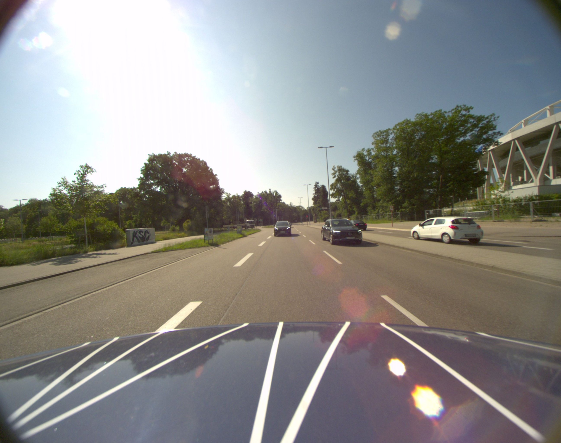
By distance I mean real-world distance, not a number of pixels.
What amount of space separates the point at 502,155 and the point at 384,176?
235 ft

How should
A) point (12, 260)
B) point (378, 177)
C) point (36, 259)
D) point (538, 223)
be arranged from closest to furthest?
point (12, 260) < point (36, 259) < point (538, 223) < point (378, 177)

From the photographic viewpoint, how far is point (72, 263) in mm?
9798

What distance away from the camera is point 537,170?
59.6m

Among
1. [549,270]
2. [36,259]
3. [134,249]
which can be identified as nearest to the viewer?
[549,270]

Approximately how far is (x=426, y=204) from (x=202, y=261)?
4796 centimetres

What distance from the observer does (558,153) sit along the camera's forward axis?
54969mm

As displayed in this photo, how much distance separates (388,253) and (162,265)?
10230mm

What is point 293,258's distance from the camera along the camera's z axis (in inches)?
342

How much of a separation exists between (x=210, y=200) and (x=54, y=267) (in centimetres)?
4131

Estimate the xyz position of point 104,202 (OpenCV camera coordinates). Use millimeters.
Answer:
(-13189, -1594, 14697)

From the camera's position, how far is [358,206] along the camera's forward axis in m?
66.0

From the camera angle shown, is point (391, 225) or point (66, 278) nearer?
point (66, 278)

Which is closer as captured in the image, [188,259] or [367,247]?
[188,259]

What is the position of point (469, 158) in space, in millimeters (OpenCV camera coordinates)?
(41472, -14299, 43559)

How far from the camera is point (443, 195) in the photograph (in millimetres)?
49696

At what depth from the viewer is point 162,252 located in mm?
12149

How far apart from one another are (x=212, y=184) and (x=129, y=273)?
146ft

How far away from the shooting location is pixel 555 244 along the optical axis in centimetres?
1027

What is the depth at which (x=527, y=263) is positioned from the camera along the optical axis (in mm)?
6000

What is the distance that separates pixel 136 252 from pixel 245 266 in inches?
373

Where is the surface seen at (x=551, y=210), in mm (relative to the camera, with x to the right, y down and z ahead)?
(31924, -1541, 23311)

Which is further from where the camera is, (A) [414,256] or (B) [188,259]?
(B) [188,259]
